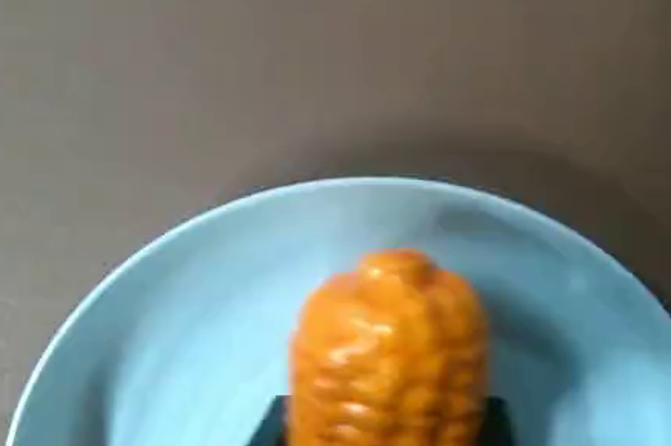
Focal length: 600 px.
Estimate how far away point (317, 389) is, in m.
0.119
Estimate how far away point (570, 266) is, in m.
0.149
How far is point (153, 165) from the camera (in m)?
0.150
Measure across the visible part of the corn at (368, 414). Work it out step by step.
Actual size ≈ 4.1 cm
Edge pixels: (288, 414), (482, 414)
Size in the image = 482 - 288 = 194 px
